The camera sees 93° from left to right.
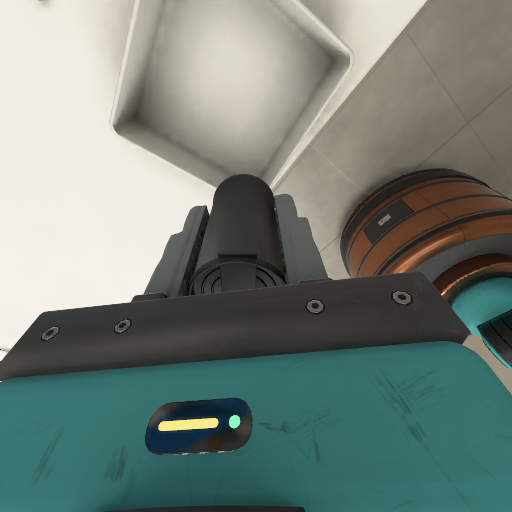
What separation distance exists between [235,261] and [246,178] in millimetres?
79

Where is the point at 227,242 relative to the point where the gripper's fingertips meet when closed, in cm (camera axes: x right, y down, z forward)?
(-0.3, 2.0, -5.3)

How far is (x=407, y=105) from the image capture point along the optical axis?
0.840m

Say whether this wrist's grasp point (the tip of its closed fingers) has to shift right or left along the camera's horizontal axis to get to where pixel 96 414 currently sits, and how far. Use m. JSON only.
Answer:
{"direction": "left", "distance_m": 0.023}

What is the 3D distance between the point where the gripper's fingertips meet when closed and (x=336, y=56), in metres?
0.142

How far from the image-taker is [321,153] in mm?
936

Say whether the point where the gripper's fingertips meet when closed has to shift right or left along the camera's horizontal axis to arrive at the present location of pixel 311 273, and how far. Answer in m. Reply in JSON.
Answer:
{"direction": "right", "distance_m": 0.028}

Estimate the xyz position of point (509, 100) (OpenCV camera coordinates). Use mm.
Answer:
(873, -536, 836)

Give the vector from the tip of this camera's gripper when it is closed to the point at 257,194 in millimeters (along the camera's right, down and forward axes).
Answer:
(9, -9, -15)

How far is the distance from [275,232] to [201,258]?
0.129 feet

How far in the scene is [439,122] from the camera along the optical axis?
87.5 centimetres

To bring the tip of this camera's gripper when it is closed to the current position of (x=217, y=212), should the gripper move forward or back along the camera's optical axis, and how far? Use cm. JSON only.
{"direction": "back", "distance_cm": 2.7}

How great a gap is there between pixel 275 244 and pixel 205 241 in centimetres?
3.2

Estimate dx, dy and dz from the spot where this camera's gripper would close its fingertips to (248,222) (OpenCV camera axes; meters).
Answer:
(0.005, 0.011, -0.041)

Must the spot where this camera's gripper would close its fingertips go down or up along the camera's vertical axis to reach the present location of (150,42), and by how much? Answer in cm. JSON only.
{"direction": "up", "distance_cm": 13.0}

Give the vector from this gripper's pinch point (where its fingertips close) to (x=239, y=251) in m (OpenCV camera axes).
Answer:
(0.002, 0.024, -0.058)

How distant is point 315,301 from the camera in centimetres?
6.1

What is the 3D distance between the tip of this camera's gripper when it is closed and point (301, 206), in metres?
0.970

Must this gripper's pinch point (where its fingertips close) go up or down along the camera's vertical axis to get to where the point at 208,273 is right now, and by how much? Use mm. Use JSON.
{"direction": "down", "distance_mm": 33}

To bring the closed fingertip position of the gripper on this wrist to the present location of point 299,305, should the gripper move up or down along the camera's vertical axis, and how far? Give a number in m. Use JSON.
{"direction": "down", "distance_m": 0.038}
